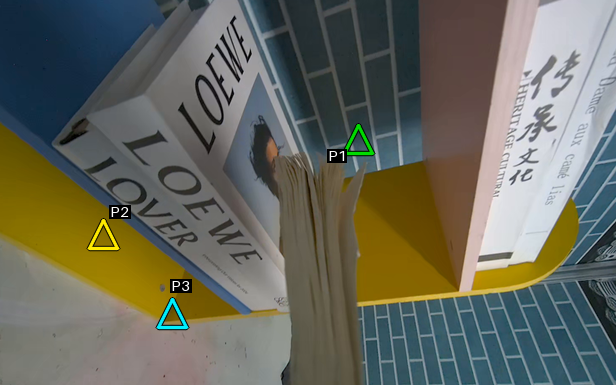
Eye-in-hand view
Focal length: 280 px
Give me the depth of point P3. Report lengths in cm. 40.3 cm
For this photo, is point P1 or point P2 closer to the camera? point P2
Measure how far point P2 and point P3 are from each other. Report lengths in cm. 14.1 cm
